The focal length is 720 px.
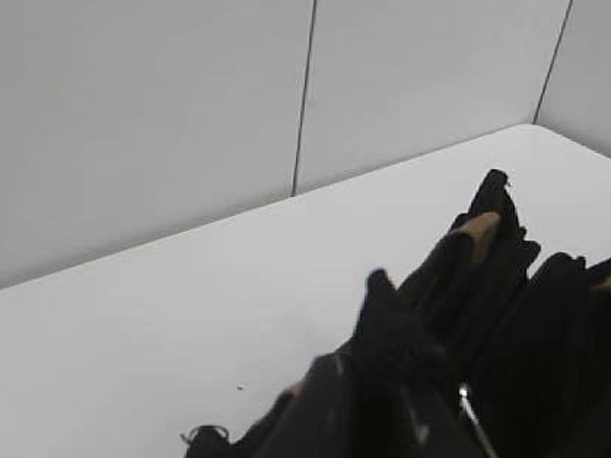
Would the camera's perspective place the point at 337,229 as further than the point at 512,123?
No

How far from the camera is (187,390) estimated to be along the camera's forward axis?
0.47 meters

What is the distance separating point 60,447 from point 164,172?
22.8 cm

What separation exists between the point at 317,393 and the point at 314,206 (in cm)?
57.6

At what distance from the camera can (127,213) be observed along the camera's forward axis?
1.874 feet

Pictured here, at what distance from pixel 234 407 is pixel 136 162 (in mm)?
208

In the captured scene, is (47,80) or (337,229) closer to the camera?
(47,80)

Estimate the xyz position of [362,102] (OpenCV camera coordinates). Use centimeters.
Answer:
(5.5, -12.1, 68.5)

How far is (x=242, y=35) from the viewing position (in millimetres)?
559

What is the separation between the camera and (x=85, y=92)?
50.0 cm

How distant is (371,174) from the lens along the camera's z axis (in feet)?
2.42

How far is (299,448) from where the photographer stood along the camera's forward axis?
0.09 metres

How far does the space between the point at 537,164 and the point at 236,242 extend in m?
0.37

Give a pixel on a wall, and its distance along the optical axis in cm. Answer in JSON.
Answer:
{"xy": [107, 64], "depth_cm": 50.1}

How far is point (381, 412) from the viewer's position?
101mm

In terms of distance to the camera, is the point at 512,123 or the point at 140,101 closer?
the point at 140,101

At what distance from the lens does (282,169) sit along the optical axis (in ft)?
2.15

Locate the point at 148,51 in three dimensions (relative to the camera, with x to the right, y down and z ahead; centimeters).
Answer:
(-11.1, -12.6, 51.6)
